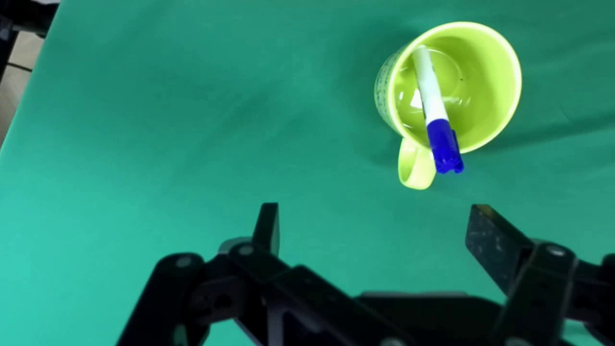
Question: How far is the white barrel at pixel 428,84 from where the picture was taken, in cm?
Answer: 26.7 cm.

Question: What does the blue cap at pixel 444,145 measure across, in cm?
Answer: 1.6 cm.

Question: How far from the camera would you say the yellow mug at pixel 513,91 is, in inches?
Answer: 9.2 in.

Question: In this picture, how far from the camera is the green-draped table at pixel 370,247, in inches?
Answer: 14.5 in.

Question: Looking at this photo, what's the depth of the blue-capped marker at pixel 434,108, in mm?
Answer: 250 mm.

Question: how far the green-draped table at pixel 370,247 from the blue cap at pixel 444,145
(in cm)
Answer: 17.1 cm.

